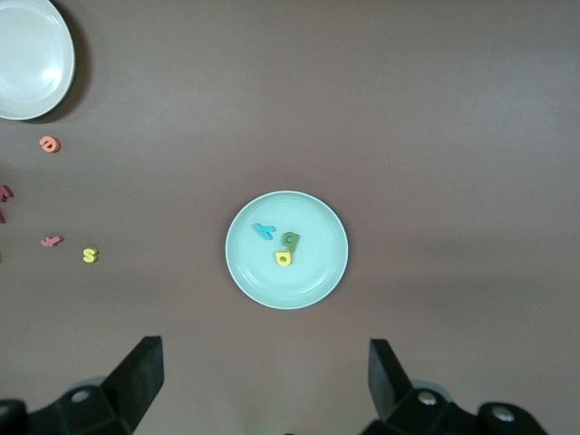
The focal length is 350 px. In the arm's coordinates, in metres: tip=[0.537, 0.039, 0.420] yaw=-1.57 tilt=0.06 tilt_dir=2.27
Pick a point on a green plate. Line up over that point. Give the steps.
Green plate: at (317, 273)
Going straight down, the gripper lands at: (294, 216)
Error right in the image ≈ 0.037 m
Error up in the image ≈ -0.097 m
Image right, in the arm's axes = (cos(yaw), sin(yaw)) = (cos(-1.57), sin(-1.57)) = (0.001, -1.000)
Image up, in the arm's axes = (-sin(yaw), cos(yaw)) = (1.000, 0.001)
Move = error right · image right + error up · image up = 0.037 · (0.001, -1.000) + (-0.097) · (1.000, 0.001) = (-0.097, -0.037) m
New position = tip + move = (0.537, 0.039) + (-0.097, -0.037) = (0.440, 0.002) m
Length of the move = √((-0.097)² + (-0.037)²) = 0.104 m
Lined up already (within 0.02 m)? 0.104 ≥ 0.02, so no
